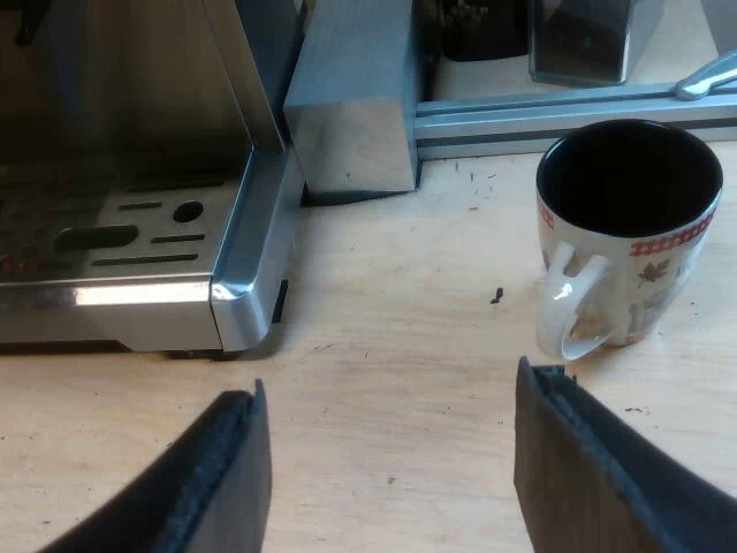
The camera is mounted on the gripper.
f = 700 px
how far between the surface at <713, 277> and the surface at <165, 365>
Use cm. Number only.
32.9
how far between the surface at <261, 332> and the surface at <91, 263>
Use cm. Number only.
11.4
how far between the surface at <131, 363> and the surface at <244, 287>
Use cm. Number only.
10.5
